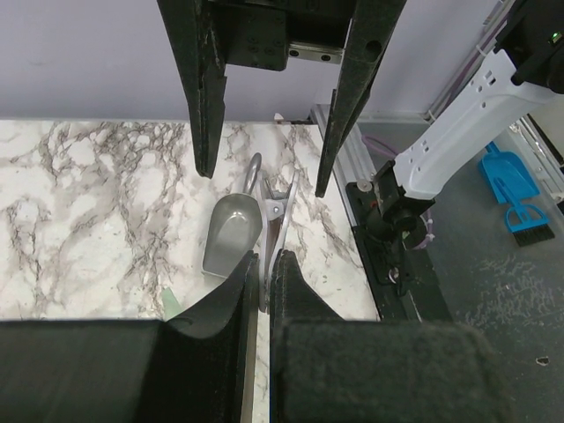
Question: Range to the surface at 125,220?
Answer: Somewhere near 20.4 in.

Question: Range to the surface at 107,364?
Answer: Somewhere near 1.2 in.

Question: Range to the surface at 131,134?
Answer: Somewhere near 23.7 in.

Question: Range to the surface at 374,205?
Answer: Somewhere near 24.2 in.

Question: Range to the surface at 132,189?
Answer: Somewhere near 21.6 in.

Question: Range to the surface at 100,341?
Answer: Somewhere near 1.3 in.

